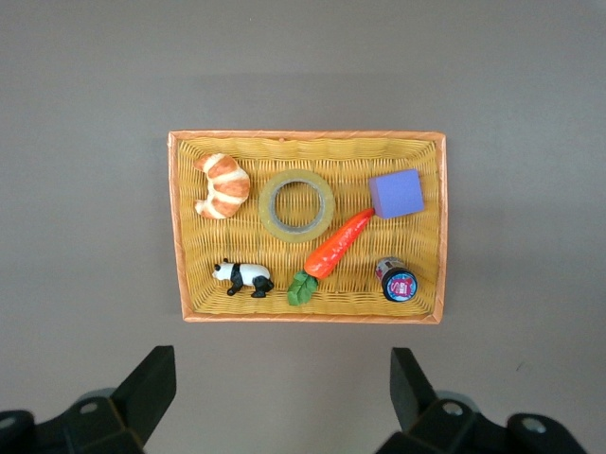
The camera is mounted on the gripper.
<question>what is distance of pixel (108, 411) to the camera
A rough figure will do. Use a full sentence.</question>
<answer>Along the camera's viewing axis, pixel (108, 411) is 10 centimetres out.</answer>
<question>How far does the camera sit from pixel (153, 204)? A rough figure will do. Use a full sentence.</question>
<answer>The depth at pixel (153, 204) is 59 centimetres.</answer>
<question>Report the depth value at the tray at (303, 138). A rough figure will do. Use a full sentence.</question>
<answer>In camera coordinates, the tray at (303, 138) has a depth of 52 centimetres.</answer>
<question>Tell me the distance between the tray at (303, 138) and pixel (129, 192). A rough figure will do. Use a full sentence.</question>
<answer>Measured point to point, the tray at (303, 138) and pixel (129, 192) are 30 centimetres apart.</answer>
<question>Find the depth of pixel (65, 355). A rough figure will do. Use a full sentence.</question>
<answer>Along the camera's viewing axis, pixel (65, 355) is 63 centimetres out.</answer>
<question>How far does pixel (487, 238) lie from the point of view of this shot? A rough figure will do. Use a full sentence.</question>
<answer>Judging by eye, pixel (487, 238) is 60 centimetres from the camera.</answer>
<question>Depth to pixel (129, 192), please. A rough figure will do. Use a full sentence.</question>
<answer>The camera sees pixel (129, 192) at a depth of 59 centimetres.</answer>
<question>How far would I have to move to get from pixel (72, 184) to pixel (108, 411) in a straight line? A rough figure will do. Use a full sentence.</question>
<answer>Measured in 3D, the distance from pixel (72, 184) to pixel (108, 411) is 60 centimetres.</answer>
